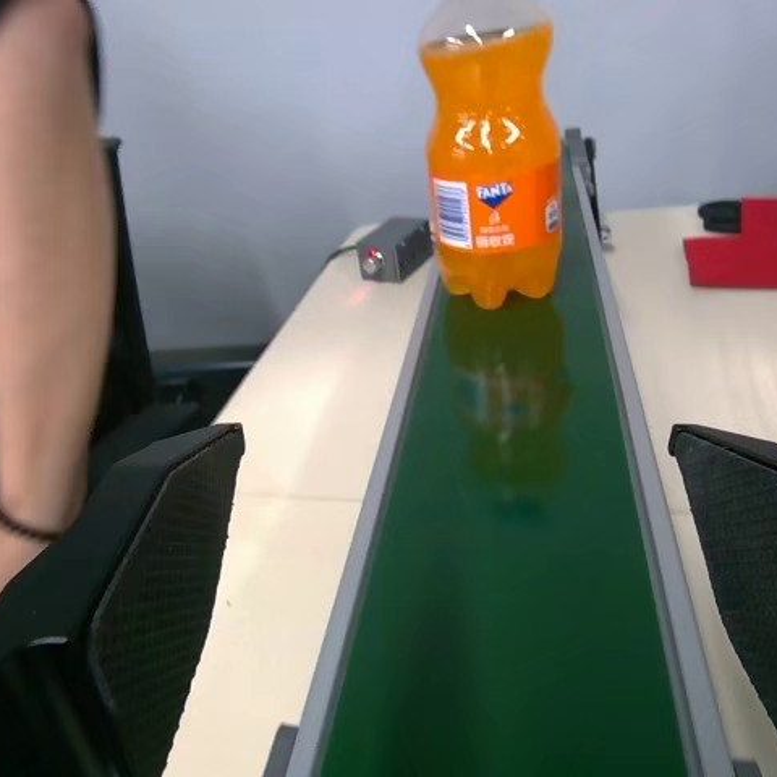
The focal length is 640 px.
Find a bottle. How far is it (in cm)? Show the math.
Pixel: (492, 146)
Edge pixels: (427, 157), (560, 149)
Size in the image = sqrt((560 - 427)^2 + (157 - 149)^2) = 133 px
Physical size ≈ 5.9 cm
Depth = focal length * physical size / size in the image = 640 * 5.9 / 133 = 28.4 cm
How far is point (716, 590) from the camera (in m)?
0.091
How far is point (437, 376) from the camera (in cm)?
26.2
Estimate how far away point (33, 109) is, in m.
0.331
